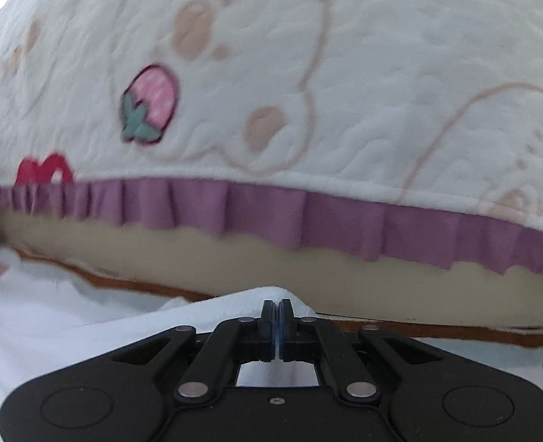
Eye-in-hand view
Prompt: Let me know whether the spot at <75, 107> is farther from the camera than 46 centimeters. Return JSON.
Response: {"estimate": false}

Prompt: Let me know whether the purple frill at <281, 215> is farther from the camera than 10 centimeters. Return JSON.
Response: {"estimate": true}

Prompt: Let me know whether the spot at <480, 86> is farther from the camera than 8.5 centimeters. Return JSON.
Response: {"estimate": true}

